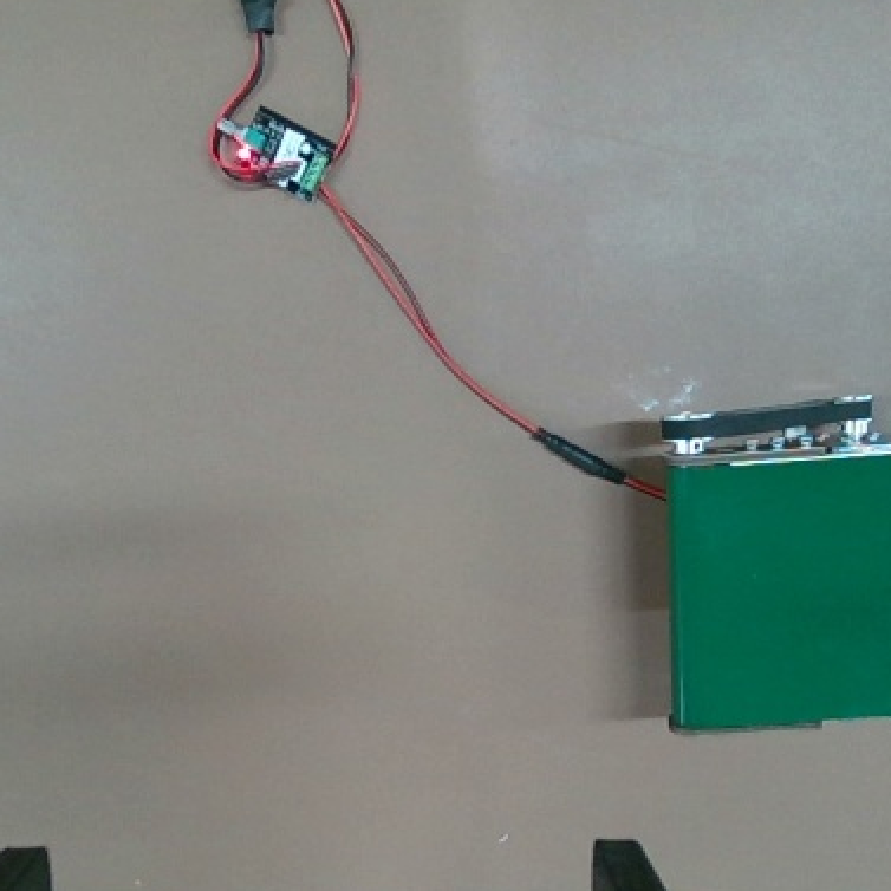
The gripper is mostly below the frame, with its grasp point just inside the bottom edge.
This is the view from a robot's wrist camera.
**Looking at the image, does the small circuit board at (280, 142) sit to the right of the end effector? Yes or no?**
no

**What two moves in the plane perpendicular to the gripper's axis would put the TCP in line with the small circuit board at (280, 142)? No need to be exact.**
left 2 inches, up 10 inches

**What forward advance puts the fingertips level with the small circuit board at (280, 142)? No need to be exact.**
about 15 inches

